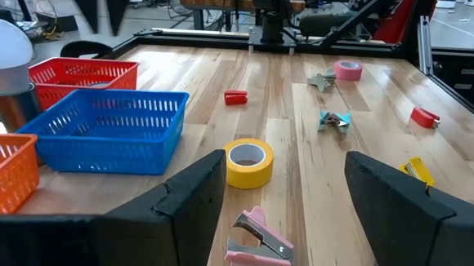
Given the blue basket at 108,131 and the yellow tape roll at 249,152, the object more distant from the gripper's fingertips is the blue basket.
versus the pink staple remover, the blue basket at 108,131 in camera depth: farther
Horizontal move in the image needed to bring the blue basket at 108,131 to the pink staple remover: right.
